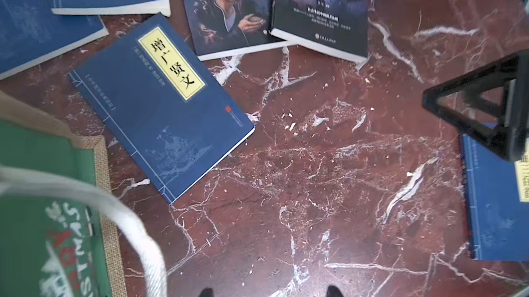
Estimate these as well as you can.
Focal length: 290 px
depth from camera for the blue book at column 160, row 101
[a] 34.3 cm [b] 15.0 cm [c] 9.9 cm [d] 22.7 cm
a
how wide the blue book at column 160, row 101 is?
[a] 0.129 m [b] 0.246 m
a
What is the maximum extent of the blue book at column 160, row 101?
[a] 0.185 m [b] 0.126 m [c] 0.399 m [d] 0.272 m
a
